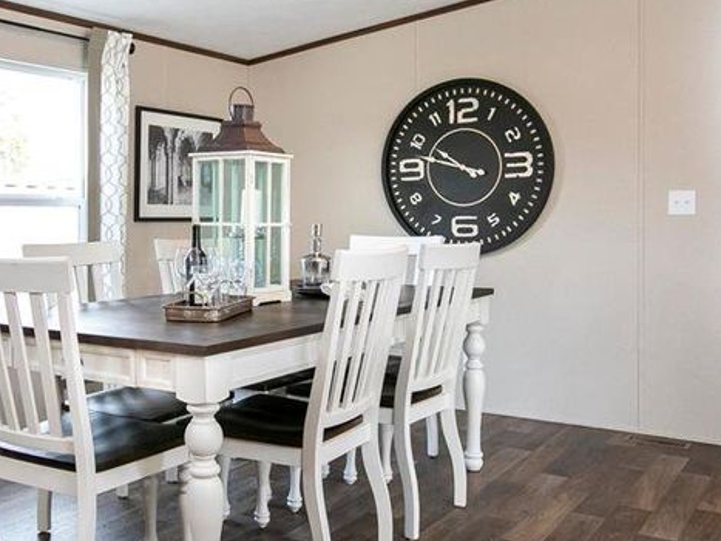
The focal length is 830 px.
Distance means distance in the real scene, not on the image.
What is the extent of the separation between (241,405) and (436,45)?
2.91 meters

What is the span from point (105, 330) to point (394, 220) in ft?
9.84

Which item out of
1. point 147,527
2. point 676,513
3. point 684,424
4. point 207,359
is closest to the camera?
point 207,359

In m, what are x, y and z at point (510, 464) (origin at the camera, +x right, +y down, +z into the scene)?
(0.64, 0.85, 3.82)

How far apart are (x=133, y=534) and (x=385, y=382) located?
1035mm

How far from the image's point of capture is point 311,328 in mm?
2438

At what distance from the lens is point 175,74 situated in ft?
15.5

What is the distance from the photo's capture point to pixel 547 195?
4570 millimetres

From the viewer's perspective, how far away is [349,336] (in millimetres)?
2357

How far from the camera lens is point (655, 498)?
344 cm

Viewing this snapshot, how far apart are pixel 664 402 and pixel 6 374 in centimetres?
333

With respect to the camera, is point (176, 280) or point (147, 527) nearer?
point (147, 527)

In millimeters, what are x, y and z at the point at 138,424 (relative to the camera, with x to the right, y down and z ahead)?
(-655, 453, 2387)

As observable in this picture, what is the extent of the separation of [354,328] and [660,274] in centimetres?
244

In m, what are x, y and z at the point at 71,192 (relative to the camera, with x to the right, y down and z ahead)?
(-1.49, -0.40, 4.09)

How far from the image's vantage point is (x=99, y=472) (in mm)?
2053

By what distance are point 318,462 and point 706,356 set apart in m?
2.58

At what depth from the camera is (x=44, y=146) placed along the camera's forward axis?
395 cm

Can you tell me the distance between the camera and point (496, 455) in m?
3.95

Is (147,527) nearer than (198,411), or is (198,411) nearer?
(198,411)

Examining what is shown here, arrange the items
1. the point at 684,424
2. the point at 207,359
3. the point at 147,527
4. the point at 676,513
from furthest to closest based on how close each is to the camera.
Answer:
the point at 684,424
the point at 676,513
the point at 147,527
the point at 207,359

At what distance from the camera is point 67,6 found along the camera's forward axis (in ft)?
12.6
